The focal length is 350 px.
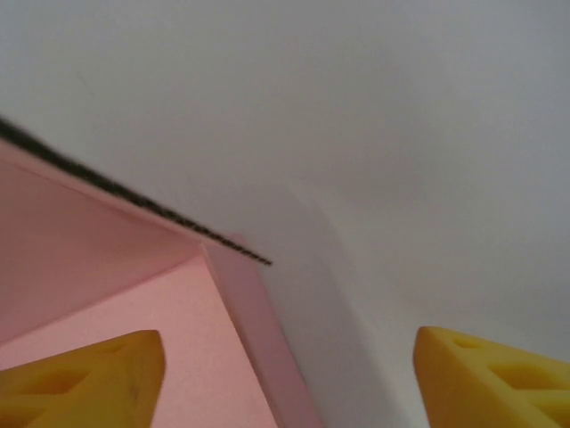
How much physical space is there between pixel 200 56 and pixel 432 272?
12.2 centimetres

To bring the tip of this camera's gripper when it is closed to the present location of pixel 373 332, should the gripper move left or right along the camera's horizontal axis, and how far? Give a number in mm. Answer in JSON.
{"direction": "right", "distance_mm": 31}

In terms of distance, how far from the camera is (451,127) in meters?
0.125

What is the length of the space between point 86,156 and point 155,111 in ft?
0.117

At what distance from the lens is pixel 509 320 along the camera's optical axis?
0.121 meters

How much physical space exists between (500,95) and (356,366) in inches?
4.37

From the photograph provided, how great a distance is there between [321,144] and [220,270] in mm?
62

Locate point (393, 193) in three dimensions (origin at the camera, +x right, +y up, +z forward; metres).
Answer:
(0.039, 0.008, 0.128)

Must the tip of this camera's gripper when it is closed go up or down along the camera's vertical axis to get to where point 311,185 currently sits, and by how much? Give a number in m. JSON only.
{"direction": "up", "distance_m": 0.046}

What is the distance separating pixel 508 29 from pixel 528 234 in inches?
2.88

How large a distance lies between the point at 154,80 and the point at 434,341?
13.7 cm

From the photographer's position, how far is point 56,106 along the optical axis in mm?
148

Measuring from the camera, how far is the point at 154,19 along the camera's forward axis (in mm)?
143

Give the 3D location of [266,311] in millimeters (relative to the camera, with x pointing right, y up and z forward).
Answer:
(-8, -38, 134)

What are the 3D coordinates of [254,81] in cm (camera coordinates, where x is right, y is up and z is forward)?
(-1.3, 5.2, 13.6)

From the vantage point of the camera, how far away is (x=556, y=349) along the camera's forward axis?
0.119 m

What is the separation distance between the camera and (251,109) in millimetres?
136

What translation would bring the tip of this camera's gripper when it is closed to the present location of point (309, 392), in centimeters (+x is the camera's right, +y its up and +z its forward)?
(0.8, -3.2, 3.7)

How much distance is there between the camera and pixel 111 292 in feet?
0.457

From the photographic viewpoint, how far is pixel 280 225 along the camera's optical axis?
133 millimetres

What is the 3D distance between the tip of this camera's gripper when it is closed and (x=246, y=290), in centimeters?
4.5

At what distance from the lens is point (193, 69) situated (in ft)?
0.459
